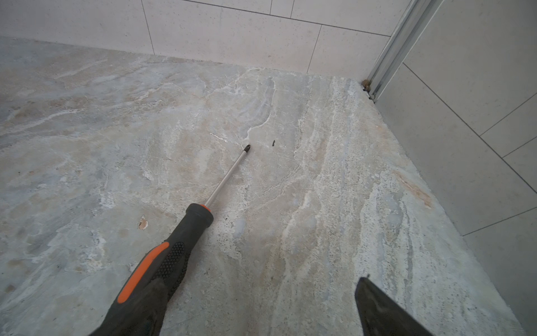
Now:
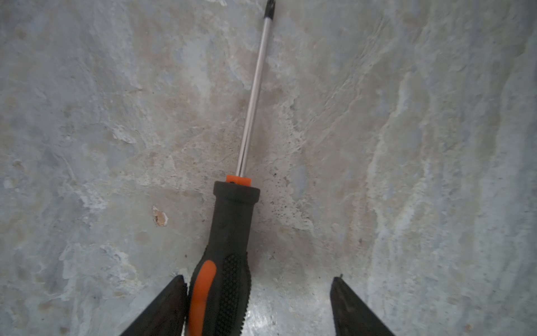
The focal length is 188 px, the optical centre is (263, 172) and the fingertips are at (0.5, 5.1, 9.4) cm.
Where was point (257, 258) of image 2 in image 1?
[195, 270]
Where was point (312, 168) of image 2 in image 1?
[249, 222]
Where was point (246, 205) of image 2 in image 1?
[203, 220]
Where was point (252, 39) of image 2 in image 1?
[235, 157]
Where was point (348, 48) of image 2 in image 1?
[280, 172]
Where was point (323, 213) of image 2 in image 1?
[250, 251]
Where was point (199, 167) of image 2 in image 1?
[182, 202]
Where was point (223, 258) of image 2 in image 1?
[175, 242]
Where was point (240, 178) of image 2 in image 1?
[204, 207]
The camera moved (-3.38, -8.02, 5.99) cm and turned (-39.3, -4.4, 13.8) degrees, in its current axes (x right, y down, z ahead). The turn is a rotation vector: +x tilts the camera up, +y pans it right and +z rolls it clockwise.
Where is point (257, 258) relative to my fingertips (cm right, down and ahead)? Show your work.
In image 1: (195, 270)
Lens distortion: small
With the camera's turn undone = (195, 270) rotated by (39.3, 4.4, -13.8) degrees = (225, 143)
Shift in y = 143 - 258 = -115 px
Pixels from centre = 143 - 172 = -29 px
Depth = (focal length * move down - pixels from centre * move ahead) / shift = (188 * (-8.02) - (-29) * 5.99) / (-115) = (-1507.76 - (-173.71)) / (-115) = -1334.05 / (-115) = 11.6 cm
Right of the camera ≈ -0.4 cm
Down from the camera ≈ 5.0 cm
Offset = (right, down, depth) - fingertips = (-0.4, 5.0, 11.6) - (0.5, 5.1, 9.4) = (-0.9, -0.1, 2.2) cm
If I closed now, would that point be between the fingertips? no
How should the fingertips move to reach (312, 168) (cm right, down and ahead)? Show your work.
In image 1: (249, 222)
Lens distortion: small, but non-square pixels can throw off triangulation
Estimated depth ≈ 11.6 cm
Right of the camera = (x - centre x) * depth / focal length = (312 - 263) * 11.6 / 188 = 3.0 cm
Down from the camera = (y - centre y) * depth / focal length = (168 - 172) * 11.6 / 188 = -0.2 cm
Offset = (right, down, depth) - fingertips = (3.0, -0.2, 11.6) - (0.5, 5.1, 9.4) = (2.5, -5.3, 2.2) cm
If I closed now, would that point be between the fingertips? no
